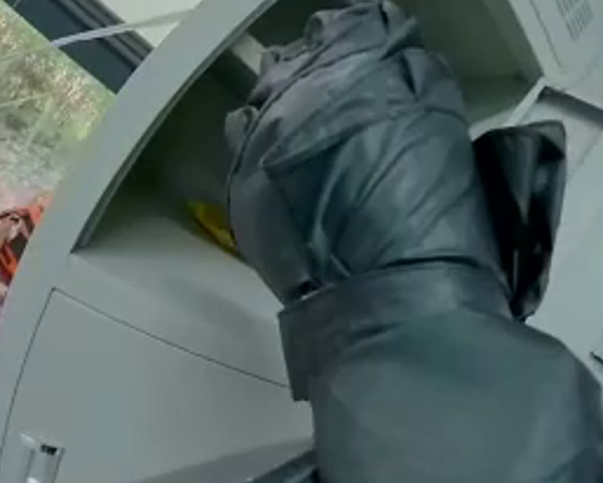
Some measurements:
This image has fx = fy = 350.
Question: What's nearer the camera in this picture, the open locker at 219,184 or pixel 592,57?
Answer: pixel 592,57

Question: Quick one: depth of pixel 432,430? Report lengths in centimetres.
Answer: 7.2 centimetres

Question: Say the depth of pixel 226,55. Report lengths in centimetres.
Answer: 30.4 centimetres

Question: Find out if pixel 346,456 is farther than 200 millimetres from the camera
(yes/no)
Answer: no

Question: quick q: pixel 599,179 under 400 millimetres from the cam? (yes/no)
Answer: yes

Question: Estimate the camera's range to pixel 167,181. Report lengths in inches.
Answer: 25.9 inches

